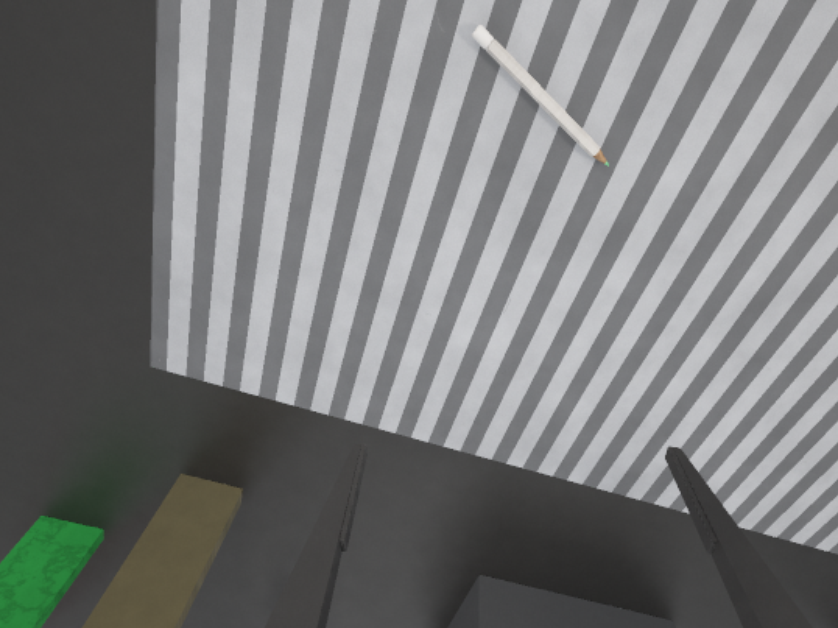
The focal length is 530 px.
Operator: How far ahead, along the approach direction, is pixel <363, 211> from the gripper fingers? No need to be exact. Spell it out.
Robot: Twenty-four centimetres.
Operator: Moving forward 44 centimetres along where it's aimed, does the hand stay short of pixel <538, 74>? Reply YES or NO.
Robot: NO.
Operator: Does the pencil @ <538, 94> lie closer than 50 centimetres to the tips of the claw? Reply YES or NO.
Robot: YES.
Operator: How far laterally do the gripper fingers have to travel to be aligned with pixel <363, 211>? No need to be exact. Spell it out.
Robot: Left nine centimetres.
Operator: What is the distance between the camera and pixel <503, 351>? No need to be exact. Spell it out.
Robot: Forty-four centimetres.
